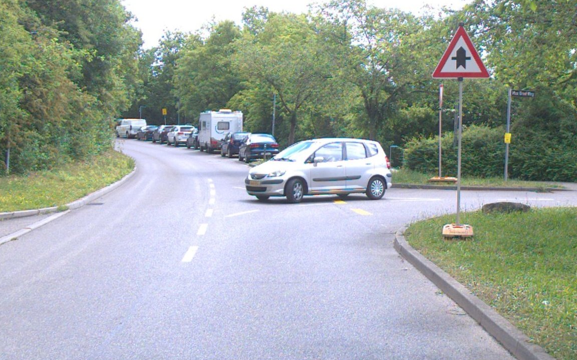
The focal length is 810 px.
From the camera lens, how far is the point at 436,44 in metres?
13.2

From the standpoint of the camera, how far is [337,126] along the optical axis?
4391cm

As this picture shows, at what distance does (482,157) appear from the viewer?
95.0 feet

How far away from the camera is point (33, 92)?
2109cm

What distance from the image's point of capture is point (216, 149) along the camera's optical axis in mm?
56480

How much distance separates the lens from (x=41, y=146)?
2398cm

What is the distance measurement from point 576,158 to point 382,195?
987 centimetres

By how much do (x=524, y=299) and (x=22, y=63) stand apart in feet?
46.4

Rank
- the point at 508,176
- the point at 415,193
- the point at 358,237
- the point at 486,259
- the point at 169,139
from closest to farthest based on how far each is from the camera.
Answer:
the point at 486,259, the point at 358,237, the point at 415,193, the point at 508,176, the point at 169,139

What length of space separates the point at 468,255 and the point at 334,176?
34.3ft

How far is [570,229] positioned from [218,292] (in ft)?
21.7

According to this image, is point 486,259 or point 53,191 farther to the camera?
point 53,191

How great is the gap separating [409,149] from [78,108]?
12877mm

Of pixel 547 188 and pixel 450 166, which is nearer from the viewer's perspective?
pixel 547 188

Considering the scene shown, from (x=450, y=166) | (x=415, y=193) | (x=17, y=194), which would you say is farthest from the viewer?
(x=450, y=166)

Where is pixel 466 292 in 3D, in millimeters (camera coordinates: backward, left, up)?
(-7596, -1673, -1005)

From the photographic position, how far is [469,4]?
42.3 feet

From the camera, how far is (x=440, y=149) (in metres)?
30.4

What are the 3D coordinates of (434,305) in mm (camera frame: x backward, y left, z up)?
(-7487, -1352, -1106)

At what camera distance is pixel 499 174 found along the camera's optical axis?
93.9ft

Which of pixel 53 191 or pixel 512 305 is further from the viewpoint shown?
pixel 53 191

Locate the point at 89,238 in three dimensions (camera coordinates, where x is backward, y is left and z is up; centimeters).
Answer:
(-1273, 305, -85)

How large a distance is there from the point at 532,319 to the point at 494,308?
19.0 inches
